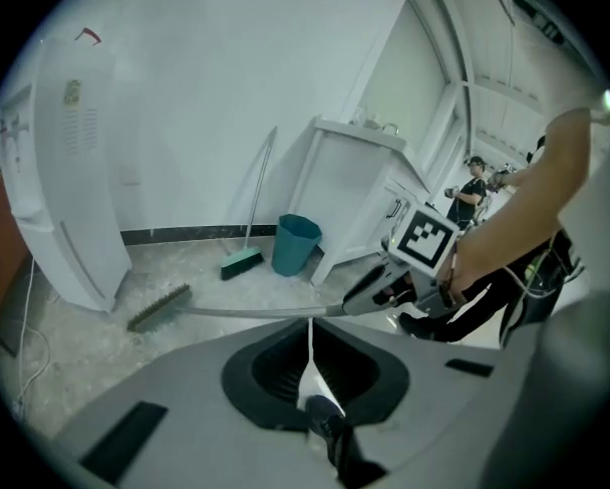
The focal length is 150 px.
Prompt: checking depth order, the point at <334, 175> or the point at <412, 154> nearer the camera?
Response: The point at <412, 154>.

Prompt: checking depth order, the point at <275, 100> or the point at <170, 255> nearer the camera?
Response: The point at <275, 100>.

Prompt: checking depth order, the point at <258, 254> or the point at <248, 303> nearer the camera?
Response: The point at <248, 303>.

Prompt: What's the distance to the point at <308, 246> from the camera position?
Response: Roughly 0.711m.

Prompt: Distance, the point at <412, 154> to the point at <334, 175>?
Response: The distance is about 0.365m.

